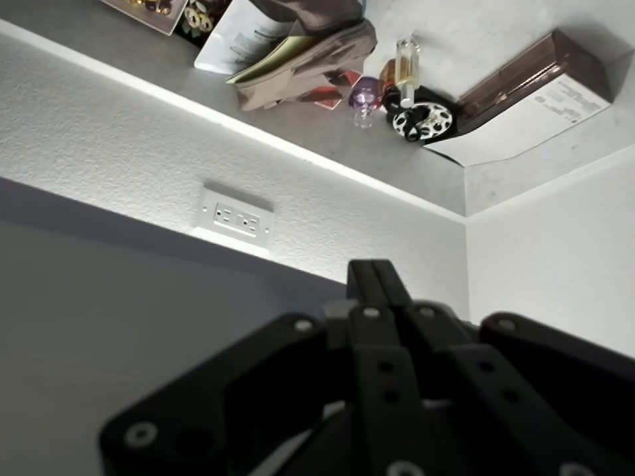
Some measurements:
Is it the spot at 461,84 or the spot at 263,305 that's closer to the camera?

The spot at 263,305 sits closer.

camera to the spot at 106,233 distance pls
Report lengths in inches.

Maybe 10.7 inches.

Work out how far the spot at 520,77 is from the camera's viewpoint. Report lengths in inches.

Roughly 30.0 inches.

